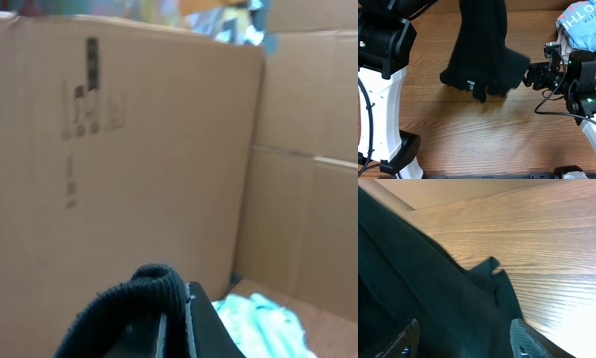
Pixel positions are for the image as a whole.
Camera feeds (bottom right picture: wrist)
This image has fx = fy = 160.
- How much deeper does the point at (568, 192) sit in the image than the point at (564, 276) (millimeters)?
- The gap is 85 millimetres.
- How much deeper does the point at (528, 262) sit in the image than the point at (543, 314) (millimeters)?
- The gap is 67 millimetres.
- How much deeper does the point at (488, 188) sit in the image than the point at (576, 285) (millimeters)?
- The gap is 249 millimetres.
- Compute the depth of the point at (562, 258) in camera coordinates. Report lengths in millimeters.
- Depth: 348 millimetres.
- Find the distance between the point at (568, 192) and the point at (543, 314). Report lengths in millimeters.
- 311 millimetres or so.
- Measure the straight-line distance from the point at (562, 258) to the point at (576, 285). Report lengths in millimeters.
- I get 62 millimetres.
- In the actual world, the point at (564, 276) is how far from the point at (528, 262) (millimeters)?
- About 82 millimetres.
